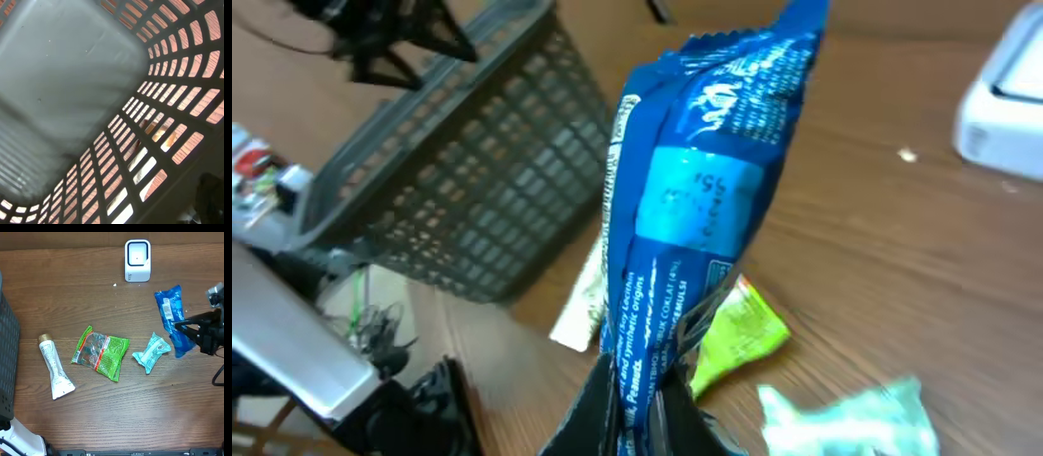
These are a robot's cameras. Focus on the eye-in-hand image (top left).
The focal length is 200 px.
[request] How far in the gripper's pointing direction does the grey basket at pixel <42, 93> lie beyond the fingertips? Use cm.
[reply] 25.6 centimeters.
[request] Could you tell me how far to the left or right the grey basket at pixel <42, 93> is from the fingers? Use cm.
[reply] 7.6 centimeters to the left.
